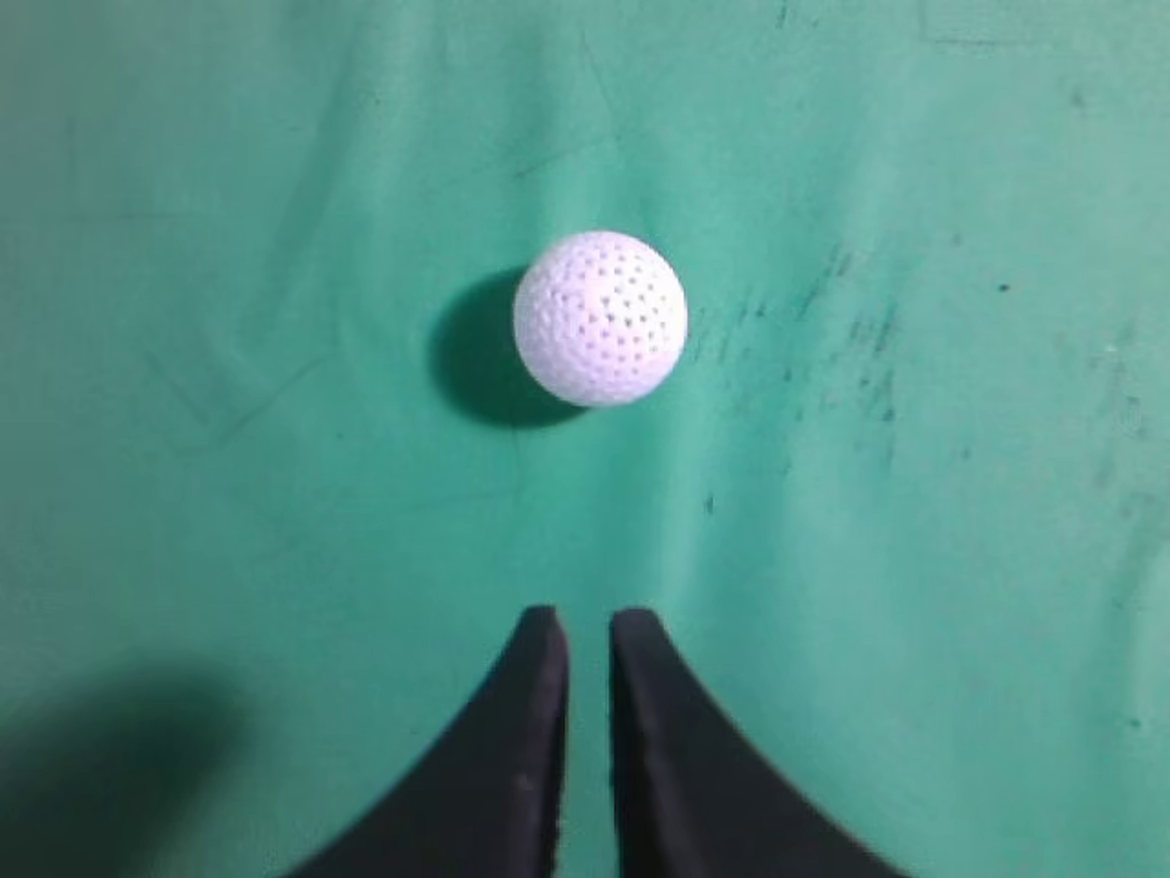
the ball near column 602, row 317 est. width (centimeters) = 4.0
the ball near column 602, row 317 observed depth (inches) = 7.6
